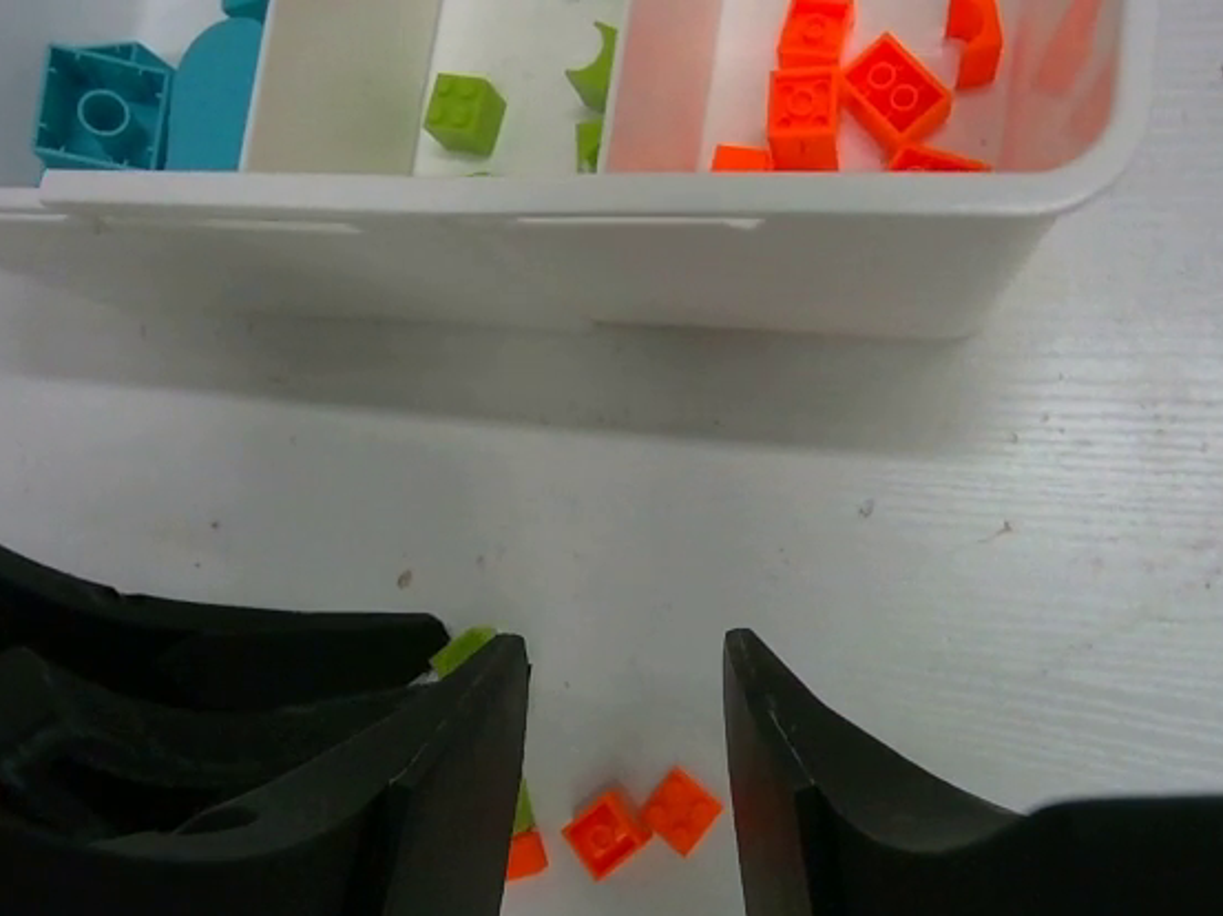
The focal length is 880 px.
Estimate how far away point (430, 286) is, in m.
0.212
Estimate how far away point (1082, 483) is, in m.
0.202
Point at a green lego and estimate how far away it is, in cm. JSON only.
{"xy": [465, 105], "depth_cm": 23.6}
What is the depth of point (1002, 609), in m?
0.204
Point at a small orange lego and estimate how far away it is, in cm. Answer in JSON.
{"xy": [602, 835], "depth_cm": 22.0}
